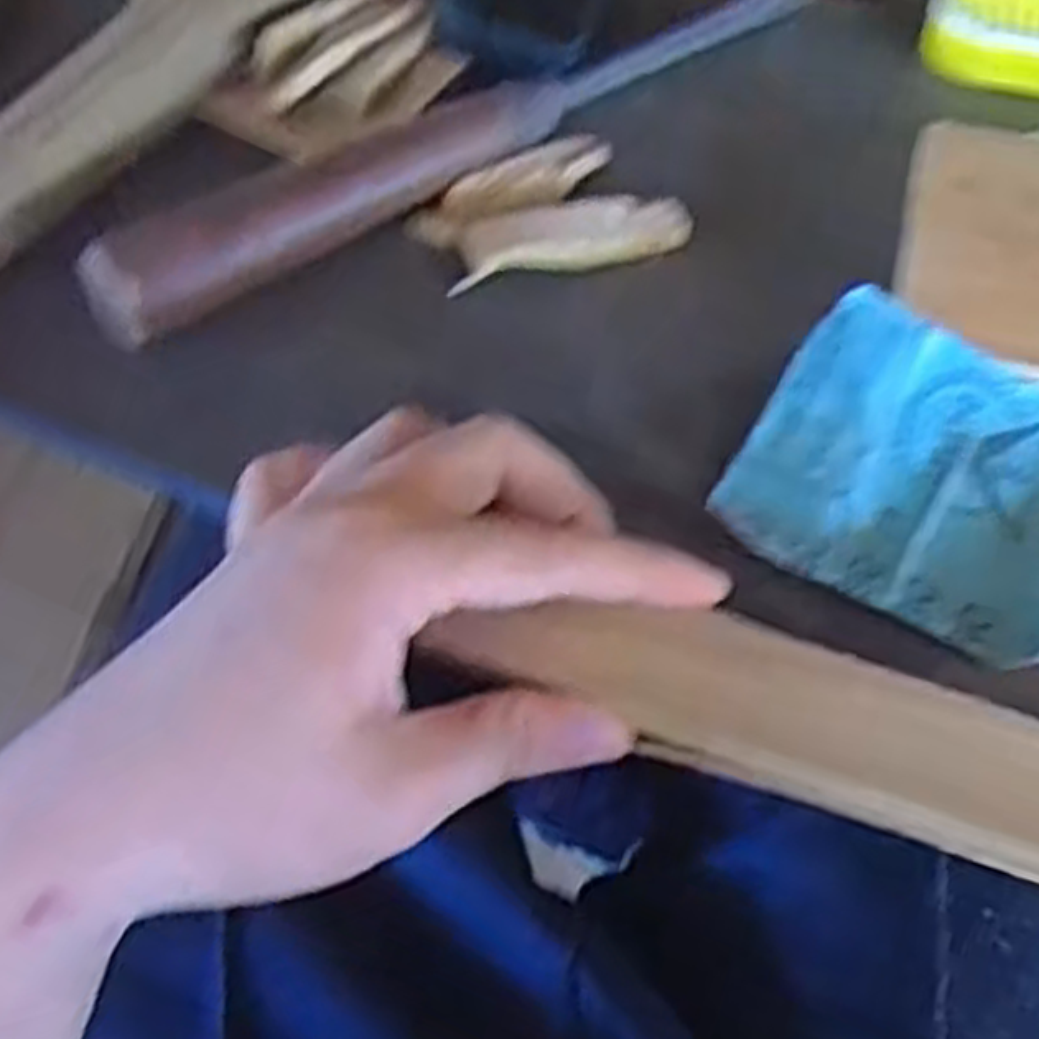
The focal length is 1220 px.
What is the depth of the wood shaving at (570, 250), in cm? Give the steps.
Edge pixels: (460, 258), (689, 212)
Actual size: about 7.3 cm
Size in the image = sqrt((689 - 460)^2 + (258 - 212)^2) = 234 px
Distance from the camera = focal length * actual size / size in the image = 1220 * 7.3 / 234 = 38.1 cm
